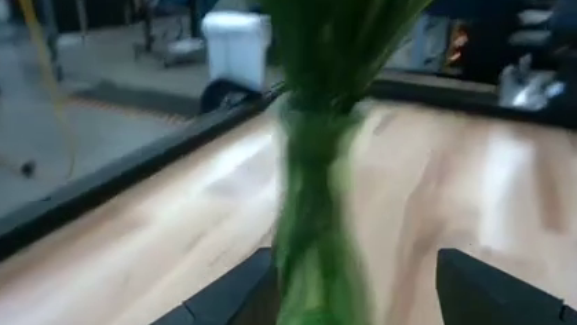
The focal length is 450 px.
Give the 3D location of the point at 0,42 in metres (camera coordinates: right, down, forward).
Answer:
(-2.253, -0.942, 3.703)

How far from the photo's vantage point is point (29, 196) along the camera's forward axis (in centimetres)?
209.6

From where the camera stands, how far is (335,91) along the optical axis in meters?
0.145

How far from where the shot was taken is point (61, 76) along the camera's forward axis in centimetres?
387.2

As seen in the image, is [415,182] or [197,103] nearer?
[415,182]

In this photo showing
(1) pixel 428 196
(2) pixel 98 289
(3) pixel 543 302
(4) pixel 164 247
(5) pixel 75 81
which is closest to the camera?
(3) pixel 543 302

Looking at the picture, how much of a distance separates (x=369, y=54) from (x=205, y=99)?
44.8 centimetres

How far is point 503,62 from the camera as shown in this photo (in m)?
0.857

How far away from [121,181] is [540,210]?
1.134ft

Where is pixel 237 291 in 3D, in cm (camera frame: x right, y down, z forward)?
(-0.9, 2.3, 7.9)

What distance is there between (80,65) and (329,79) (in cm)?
455.1

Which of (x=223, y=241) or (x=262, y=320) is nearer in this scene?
(x=262, y=320)

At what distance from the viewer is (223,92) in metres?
0.564

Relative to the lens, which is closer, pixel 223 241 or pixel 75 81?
pixel 223 241

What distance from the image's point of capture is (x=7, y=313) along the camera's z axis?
0.798 feet

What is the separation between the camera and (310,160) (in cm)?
15.6

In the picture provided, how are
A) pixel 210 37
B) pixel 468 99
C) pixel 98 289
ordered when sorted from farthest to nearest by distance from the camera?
pixel 210 37 > pixel 468 99 > pixel 98 289

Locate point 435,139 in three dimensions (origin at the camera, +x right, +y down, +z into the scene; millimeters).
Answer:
(167, -26, 496)

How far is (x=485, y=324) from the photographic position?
0.077 metres

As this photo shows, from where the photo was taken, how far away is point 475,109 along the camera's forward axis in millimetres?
583

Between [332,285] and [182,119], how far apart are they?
294.3 cm

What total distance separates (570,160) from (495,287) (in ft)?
1.491

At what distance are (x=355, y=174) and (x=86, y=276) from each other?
235mm
